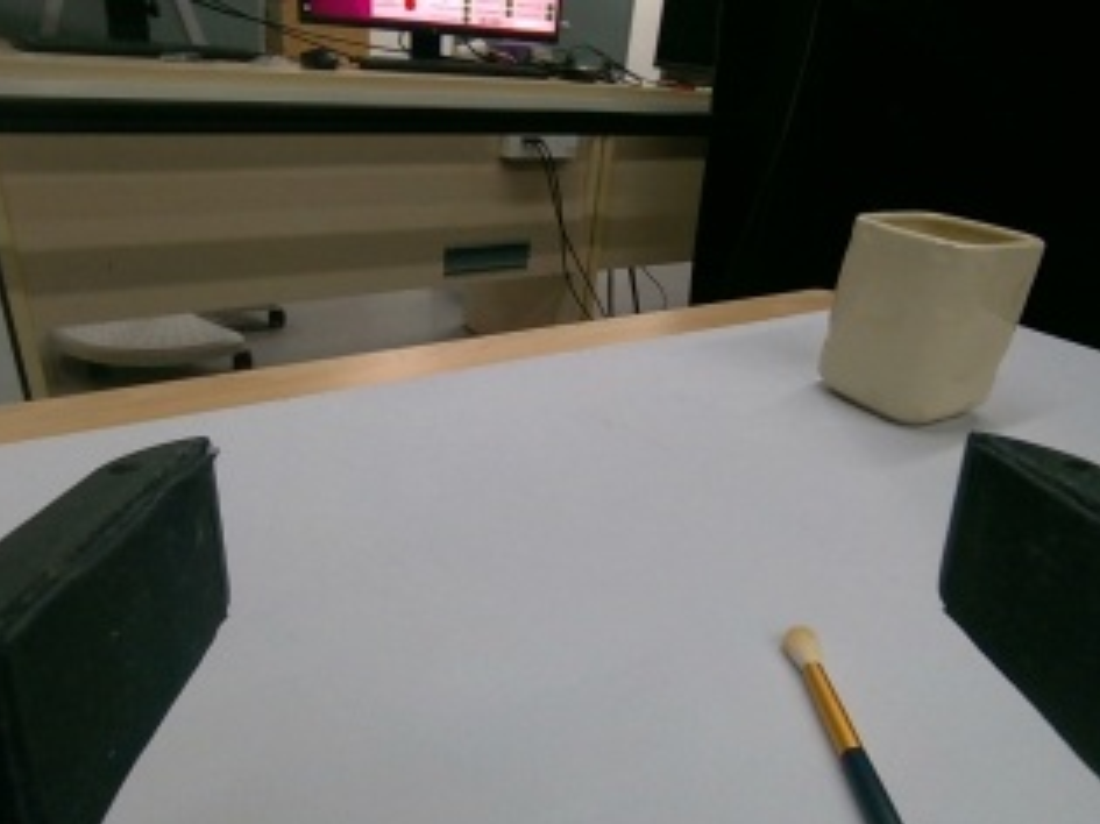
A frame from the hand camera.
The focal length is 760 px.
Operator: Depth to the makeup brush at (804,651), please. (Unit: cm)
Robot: 25.7 centimeters
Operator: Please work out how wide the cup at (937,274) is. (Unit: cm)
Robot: 9.8 centimeters
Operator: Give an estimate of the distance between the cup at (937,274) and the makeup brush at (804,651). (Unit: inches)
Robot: 9.7 inches
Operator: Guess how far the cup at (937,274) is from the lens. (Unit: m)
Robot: 0.398 meters
